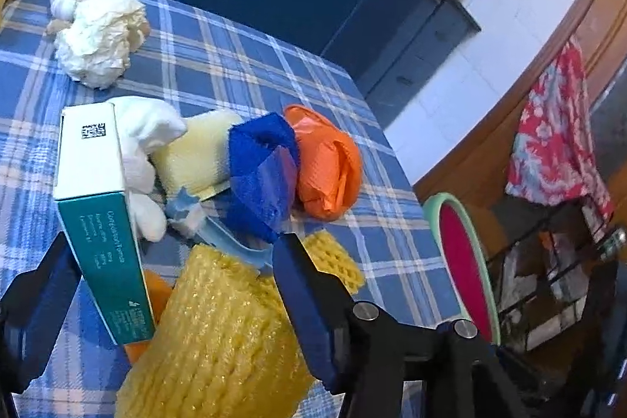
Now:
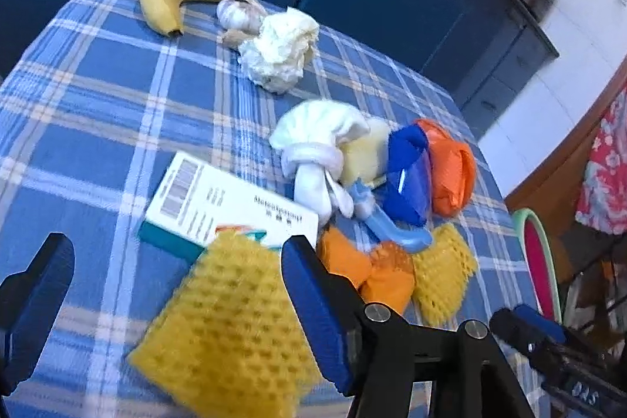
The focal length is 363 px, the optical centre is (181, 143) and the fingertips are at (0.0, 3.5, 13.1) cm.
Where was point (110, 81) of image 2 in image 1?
out of view
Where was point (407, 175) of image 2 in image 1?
[256, 178]
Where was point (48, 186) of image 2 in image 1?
out of view
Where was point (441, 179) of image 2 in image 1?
[310, 179]
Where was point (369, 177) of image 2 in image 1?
[207, 182]
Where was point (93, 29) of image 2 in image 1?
out of view
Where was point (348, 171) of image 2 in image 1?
[169, 179]
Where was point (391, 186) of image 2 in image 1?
[234, 194]
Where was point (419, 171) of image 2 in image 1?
[271, 173]
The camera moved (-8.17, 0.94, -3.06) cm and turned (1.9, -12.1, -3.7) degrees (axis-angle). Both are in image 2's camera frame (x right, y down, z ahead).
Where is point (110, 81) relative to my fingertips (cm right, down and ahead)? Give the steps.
Same point in image 1: out of view, so can't triangulate
Depth by eye: about 24.9 cm
Right of the camera: about -5.0 cm
Down from the camera: about -4.4 cm
From the fingertips = (right, down, depth) - fingertips = (-5.0, -4.4, 24.9) - (0.0, 3.5, 13.1) = (-5.0, -7.9, 11.8) cm
Between the fingers? no
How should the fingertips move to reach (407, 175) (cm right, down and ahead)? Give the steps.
Same point in image 1: (256, 178)
Lens distortion: too large to triangulate
Depth by eye: about 22.6 cm
Right of the camera: about 16.4 cm
Down from the camera: about 2.3 cm
From the fingertips = (right, down, depth) - fingertips = (16.4, 2.3, 22.6) - (0.0, 3.5, 13.1) = (16.4, -1.2, 9.5) cm
Between the fingers? no
